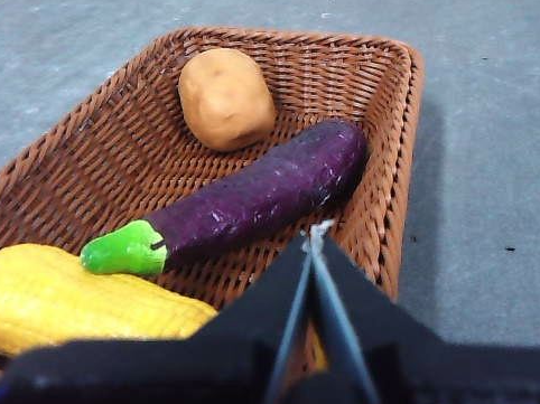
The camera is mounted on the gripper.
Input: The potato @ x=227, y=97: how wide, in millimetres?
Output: Approx. 55 millimetres
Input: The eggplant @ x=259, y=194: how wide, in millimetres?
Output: Approx. 34 millimetres
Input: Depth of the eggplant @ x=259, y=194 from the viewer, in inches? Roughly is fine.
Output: Approx. 10 inches
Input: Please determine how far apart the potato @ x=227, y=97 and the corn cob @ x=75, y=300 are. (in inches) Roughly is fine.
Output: Approx. 6 inches
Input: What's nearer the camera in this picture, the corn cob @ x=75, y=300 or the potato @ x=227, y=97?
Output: The corn cob
